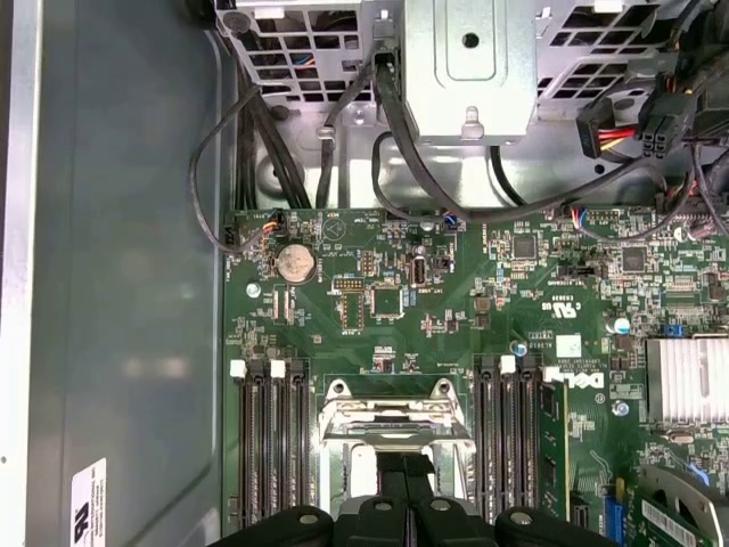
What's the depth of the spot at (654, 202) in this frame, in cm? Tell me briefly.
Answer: The spot at (654, 202) appears at a camera distance of 24.3 centimetres.
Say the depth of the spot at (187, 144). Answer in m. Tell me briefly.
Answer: In this image, the depth of the spot at (187, 144) is roughly 0.205 metres.
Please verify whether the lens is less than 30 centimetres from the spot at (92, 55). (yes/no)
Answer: yes
